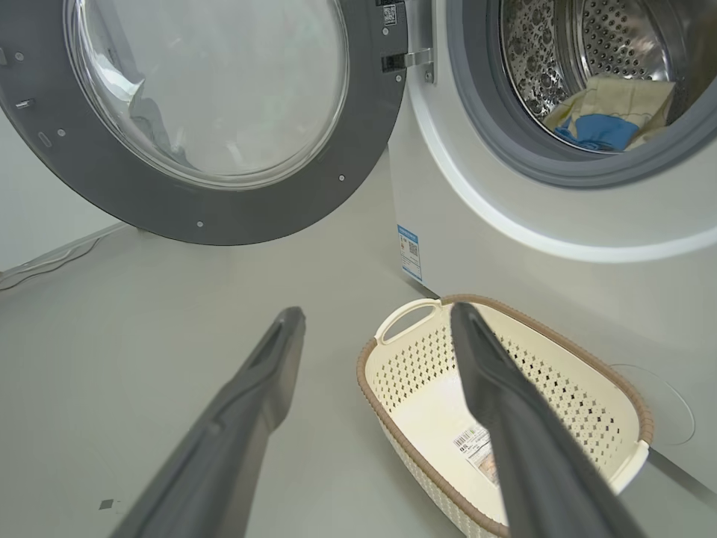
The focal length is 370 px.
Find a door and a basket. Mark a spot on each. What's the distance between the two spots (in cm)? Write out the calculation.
Door: pixel (126, 187), depth ≈ 41.3 cm
Basket: pixel (590, 403), depth ≈ 41.6 cm
Gap in the image plane ≈ 58.0 cm
Depth gap = 41.6 − 41.3 = 0.3 cm
Total distance = √(gap in the image plane² + depth gap²) = √(58.0² + 0.3²) = 58.0 cm
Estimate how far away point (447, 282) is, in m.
0.65
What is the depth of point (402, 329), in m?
0.52
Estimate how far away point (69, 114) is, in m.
0.36
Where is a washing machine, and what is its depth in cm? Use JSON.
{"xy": [574, 298], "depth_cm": 42.9}
